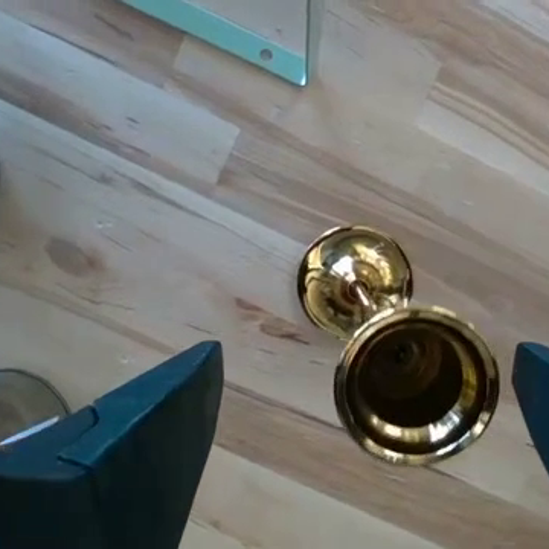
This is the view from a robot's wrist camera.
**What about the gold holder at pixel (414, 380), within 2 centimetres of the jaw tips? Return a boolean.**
true

